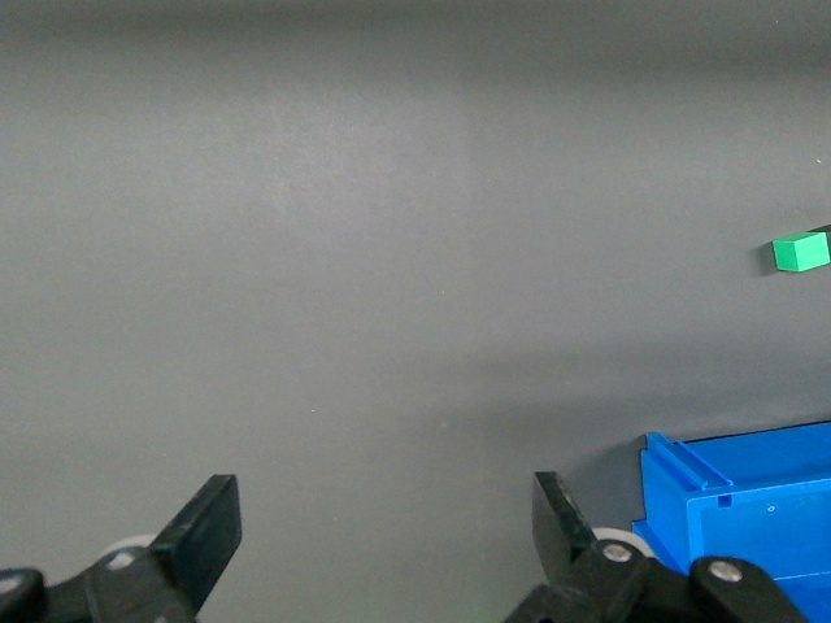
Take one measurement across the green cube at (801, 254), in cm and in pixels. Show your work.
True size ≈ 4.0 cm
Opposite edges: (797, 235), (805, 270)
Apparent size = √((805 − 797)² + (270 − 235)²) = 36 px
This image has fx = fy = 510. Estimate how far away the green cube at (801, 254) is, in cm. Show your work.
Depth = focal length × true size / apparent size = 510 × 4.0 / 36 = 56.7 cm
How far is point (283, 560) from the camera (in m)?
0.64
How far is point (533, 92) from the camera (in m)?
0.55
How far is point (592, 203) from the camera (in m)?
0.57
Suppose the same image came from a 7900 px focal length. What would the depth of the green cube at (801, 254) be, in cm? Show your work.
Depth = focal length × true size / apparent size = 7900 × 4.0 / 36 = 877.8 cm
